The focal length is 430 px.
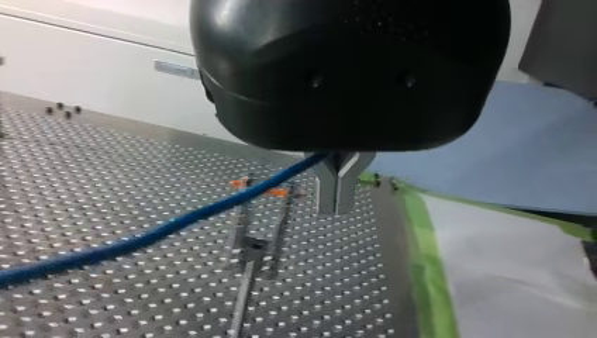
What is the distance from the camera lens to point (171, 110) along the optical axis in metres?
1.174

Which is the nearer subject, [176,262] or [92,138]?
[176,262]

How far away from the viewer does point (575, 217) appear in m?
0.737

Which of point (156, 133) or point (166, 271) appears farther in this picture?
point (156, 133)

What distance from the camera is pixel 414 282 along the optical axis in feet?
1.537

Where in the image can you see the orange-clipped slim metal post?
[241, 226]

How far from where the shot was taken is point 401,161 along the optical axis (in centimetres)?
80.3

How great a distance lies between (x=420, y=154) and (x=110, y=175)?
1.814 feet

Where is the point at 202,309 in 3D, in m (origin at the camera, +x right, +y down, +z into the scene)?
(-0.087, 0.108, 0.366)

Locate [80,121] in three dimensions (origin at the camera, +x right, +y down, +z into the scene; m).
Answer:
(-0.340, -0.093, 0.658)

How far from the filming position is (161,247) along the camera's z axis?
0.431 metres

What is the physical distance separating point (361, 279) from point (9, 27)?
3.826 feet

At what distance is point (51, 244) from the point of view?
0.400 m

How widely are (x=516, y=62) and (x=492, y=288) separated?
97.0 cm

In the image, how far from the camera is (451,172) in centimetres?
79.1

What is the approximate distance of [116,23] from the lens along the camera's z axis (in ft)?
3.758

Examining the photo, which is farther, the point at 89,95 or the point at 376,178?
the point at 89,95

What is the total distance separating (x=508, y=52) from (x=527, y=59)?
59 millimetres
